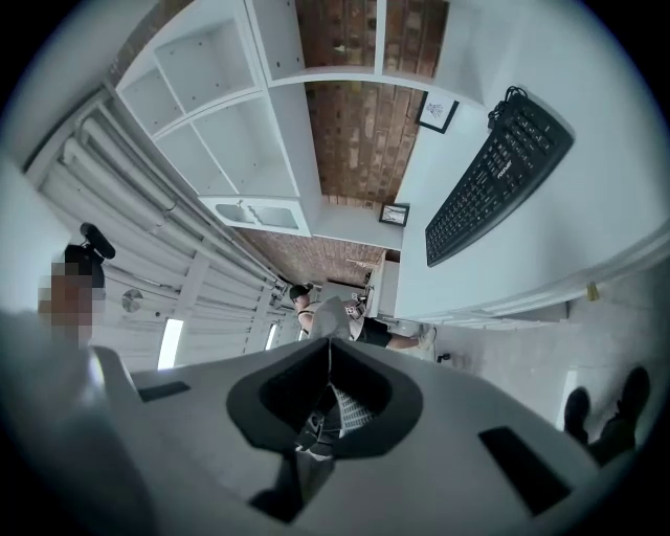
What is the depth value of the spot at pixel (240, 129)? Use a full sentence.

The distance from the camera to the spot at pixel (240, 129) comes out to 52.8 centimetres.

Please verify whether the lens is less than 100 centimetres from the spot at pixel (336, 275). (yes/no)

No

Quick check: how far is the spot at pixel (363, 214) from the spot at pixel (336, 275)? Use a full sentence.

A straight line from the spot at pixel (363, 214) to the spot at pixel (336, 275) would be 187.0 centimetres long.

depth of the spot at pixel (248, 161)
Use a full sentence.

Seen from the camera, the spot at pixel (248, 161) lies at a depth of 65.9 centimetres.

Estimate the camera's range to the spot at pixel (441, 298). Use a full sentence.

The camera is separated from the spot at pixel (441, 298) by 36.5 centimetres.

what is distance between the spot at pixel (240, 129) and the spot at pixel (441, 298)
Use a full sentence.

The spot at pixel (240, 129) and the spot at pixel (441, 298) sit about 100.5 centimetres from each other.

